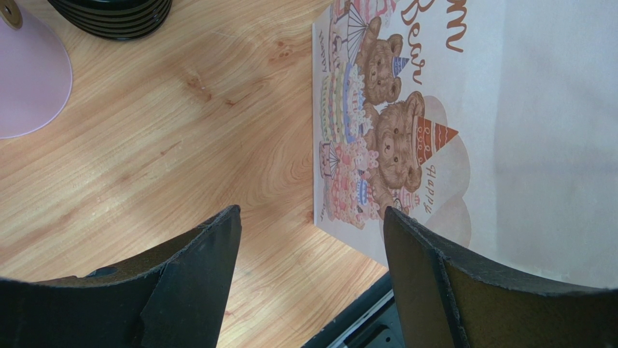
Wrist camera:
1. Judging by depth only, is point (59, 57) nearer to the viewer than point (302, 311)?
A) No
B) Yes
B
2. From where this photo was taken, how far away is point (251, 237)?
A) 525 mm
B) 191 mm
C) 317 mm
C
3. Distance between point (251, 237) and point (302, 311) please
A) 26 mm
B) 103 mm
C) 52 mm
B
